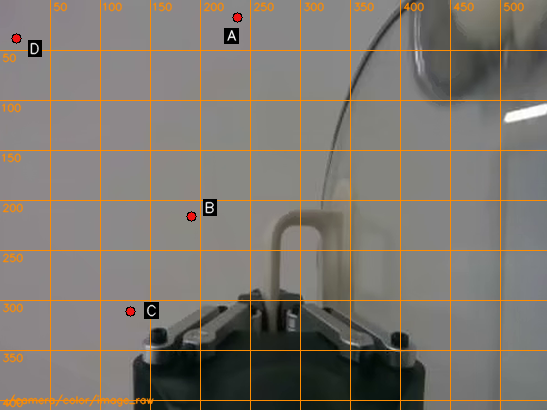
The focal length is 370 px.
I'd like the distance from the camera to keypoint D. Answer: 578mm.
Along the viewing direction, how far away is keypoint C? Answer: 534mm.
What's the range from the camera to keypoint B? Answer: 546mm.
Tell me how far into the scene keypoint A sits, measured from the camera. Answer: 573mm.
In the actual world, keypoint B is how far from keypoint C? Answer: 167mm.
